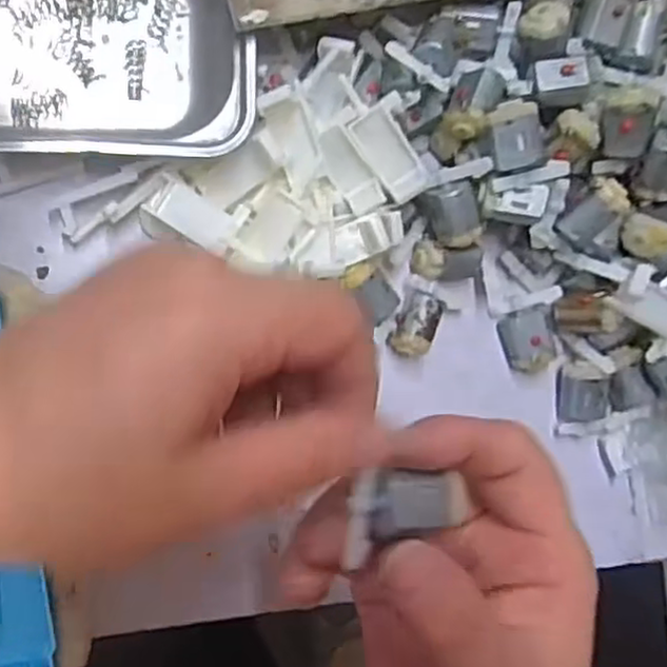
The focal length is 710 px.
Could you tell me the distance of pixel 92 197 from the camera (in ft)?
0.976

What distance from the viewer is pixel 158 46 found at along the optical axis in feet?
1.045

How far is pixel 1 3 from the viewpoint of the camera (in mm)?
299

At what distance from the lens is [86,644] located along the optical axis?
0.275 metres

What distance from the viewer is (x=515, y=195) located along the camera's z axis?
33.8cm

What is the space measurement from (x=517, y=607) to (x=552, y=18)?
9.29 inches

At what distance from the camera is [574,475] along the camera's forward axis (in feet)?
1.245

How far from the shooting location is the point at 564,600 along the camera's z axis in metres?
0.228

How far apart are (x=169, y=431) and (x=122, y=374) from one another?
1.6 cm

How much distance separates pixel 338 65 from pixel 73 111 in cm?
11.7

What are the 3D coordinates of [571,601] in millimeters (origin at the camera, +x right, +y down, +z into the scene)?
(67, 81, 230)

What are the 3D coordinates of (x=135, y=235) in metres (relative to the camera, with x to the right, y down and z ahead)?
(-0.094, -0.045, 0.320)

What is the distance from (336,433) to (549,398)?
0.697 feet

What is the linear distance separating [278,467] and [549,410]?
0.742 feet

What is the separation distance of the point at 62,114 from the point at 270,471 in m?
0.213

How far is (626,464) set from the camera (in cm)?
38.4

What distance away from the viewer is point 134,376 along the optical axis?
5.78 inches

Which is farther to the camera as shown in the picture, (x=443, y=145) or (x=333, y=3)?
(x=443, y=145)

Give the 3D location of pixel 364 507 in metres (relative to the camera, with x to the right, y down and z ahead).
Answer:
(0.006, 0.050, 0.206)
